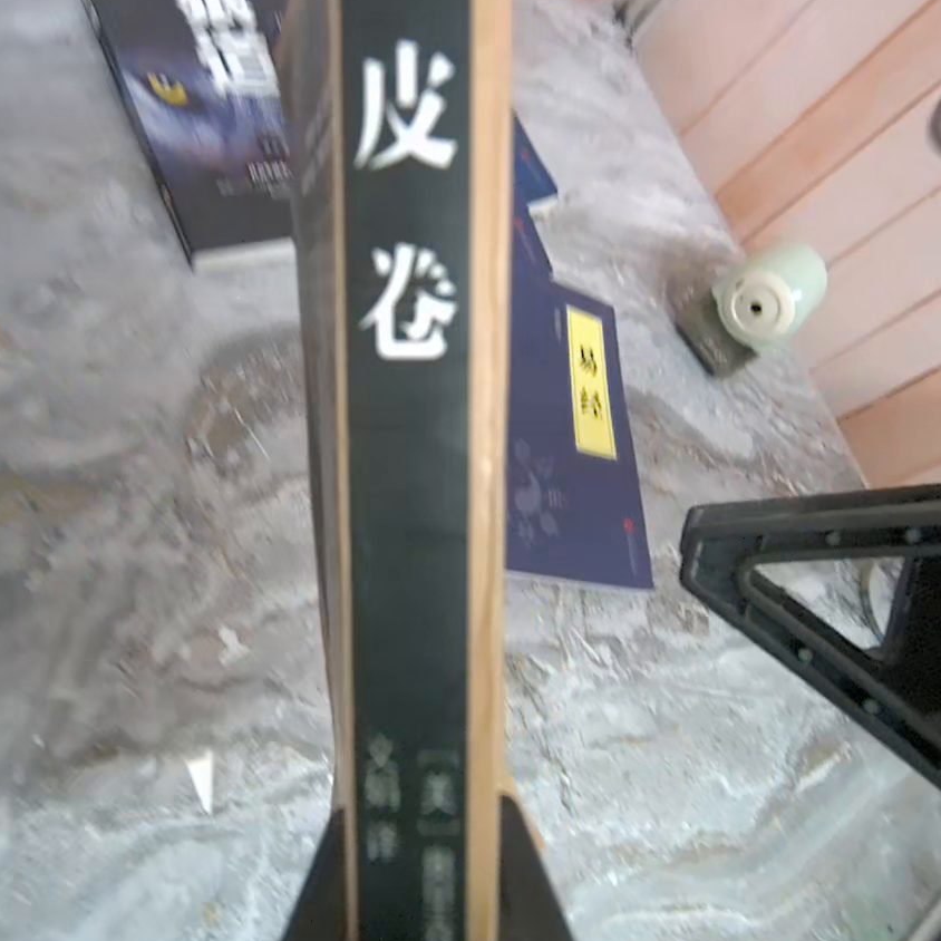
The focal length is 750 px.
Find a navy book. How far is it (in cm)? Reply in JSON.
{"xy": [579, 535], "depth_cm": 41.3}
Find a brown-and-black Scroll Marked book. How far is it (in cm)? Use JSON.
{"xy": [430, 906], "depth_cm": 6.0}
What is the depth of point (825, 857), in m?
0.411
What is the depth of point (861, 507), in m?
0.170
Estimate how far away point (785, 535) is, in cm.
17.5
